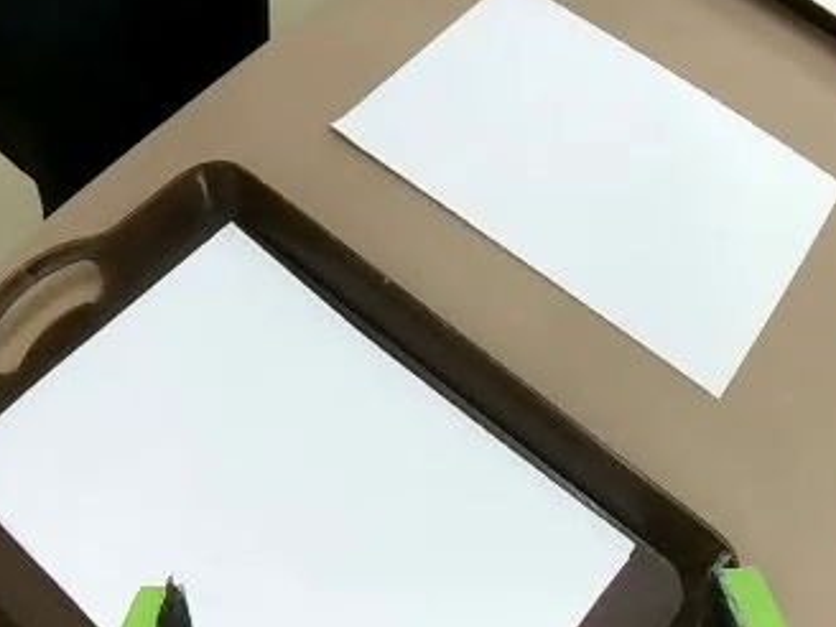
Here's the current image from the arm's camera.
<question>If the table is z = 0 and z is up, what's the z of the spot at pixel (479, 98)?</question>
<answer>Roughly 0.0 cm.</answer>
